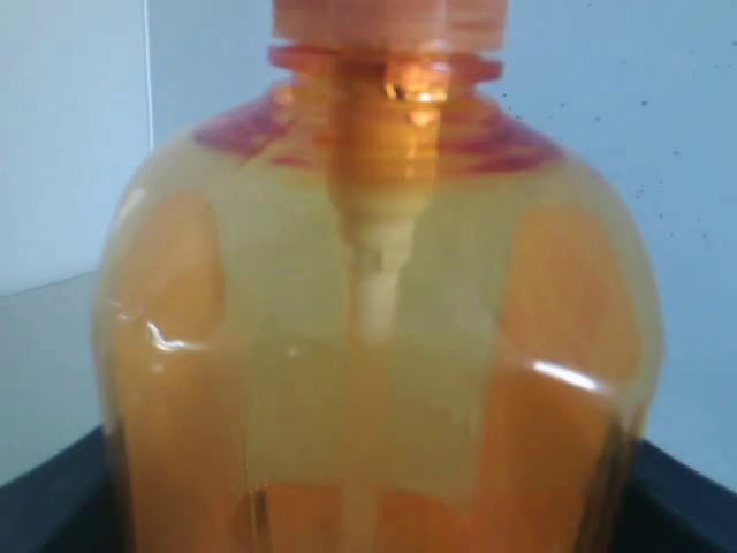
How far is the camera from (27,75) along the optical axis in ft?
2.095

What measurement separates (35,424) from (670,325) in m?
0.545

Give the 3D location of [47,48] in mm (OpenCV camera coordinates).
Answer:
(-359, -228, 645)

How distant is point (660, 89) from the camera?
39.7 centimetres

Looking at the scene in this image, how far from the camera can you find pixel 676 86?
39.1 cm

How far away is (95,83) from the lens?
69.9cm

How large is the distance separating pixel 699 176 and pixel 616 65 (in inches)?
3.84

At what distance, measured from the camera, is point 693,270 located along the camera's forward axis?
0.408m

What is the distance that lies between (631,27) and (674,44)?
0.031 meters

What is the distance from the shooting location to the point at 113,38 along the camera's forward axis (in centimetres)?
69.6

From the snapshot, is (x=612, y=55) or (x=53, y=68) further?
(x=53, y=68)

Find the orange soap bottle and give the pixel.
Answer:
(380, 380)

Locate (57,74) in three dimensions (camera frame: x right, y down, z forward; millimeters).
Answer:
(-358, -204, 663)

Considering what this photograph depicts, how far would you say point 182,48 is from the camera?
699 millimetres

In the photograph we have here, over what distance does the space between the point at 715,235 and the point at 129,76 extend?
0.671 meters

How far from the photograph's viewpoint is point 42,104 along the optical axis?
2.169 feet

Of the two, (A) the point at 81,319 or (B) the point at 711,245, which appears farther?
(A) the point at 81,319
